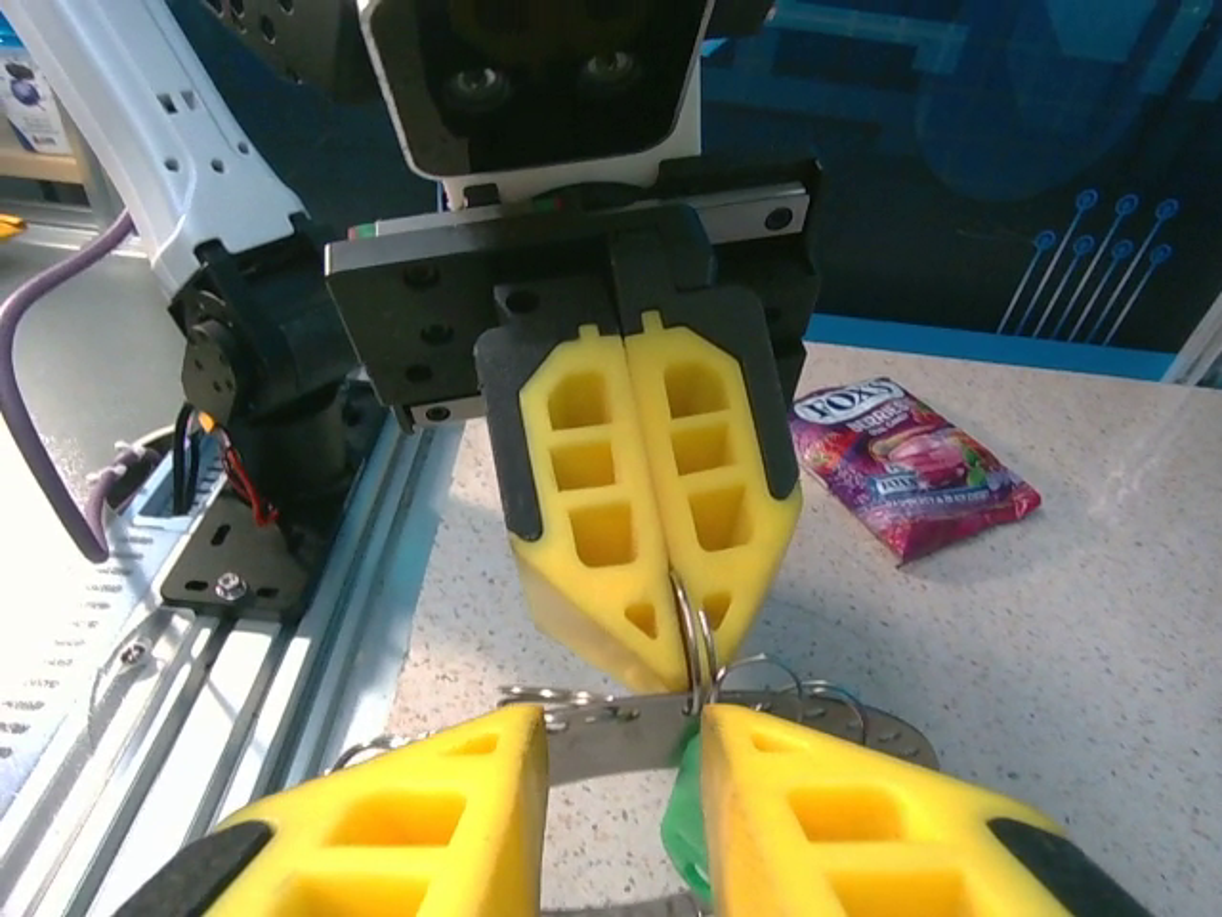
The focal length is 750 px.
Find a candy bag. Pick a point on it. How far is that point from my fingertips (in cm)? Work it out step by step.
Where the fingertips would meet: at (625, 744), depth ≈ 9.3 cm
Candy bag: at (923, 486), depth ≈ 46.7 cm
Forward = object depth - fingertip depth = 46.7 - 9.3 = 37.4 cm
Right of the fingertips ≈ 19.2 cm
Down from the fingertips ≈ -2.2 cm
Total distance = √(forward² + right² + down²) = √(37.4² + 19.2² + (-2.2)²) = 42.1 cm
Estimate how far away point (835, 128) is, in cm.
60.8
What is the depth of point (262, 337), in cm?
32.9
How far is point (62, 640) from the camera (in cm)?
34.8
